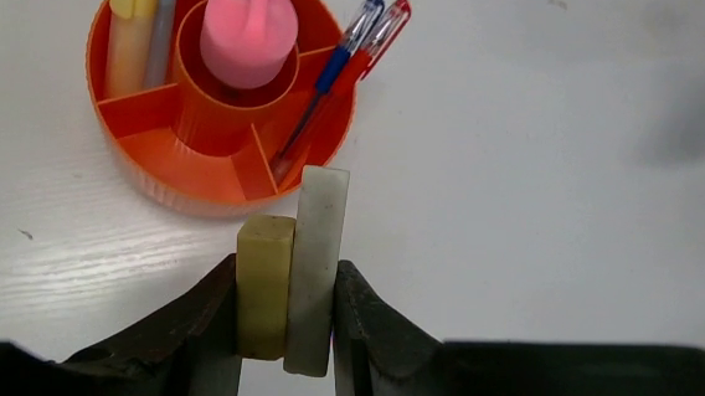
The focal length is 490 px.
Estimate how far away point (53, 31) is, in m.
0.330
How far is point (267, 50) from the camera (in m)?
0.213
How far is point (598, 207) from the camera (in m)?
0.466
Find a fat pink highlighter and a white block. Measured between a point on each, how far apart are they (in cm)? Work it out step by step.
Fat pink highlighter: pixel (248, 36), depth ≈ 20.8 cm
White block: pixel (323, 196), depth ≈ 12.7 cm
Difference across the image ≈ 7.7 cm
Depth difference = 20.8 - 12.7 = 8.1 cm
Distance = √(difference across the image² + depth difference²) = √(7.7² + 8.1²) = 11.2 cm
